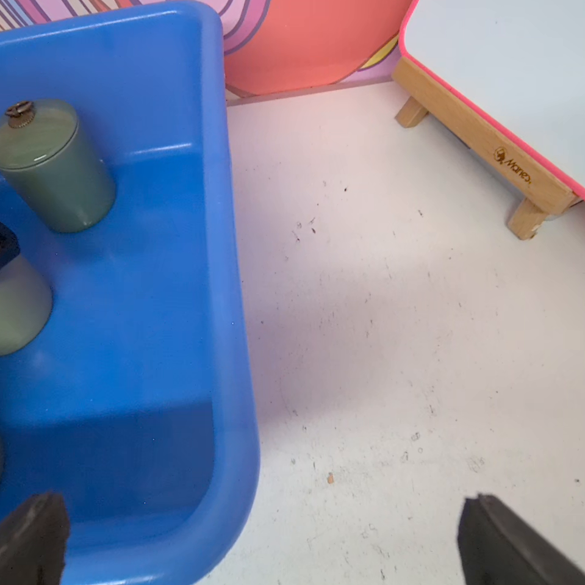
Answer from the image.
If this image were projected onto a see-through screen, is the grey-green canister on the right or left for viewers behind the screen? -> Right.
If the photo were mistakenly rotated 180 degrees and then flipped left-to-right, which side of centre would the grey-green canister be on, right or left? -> Left.
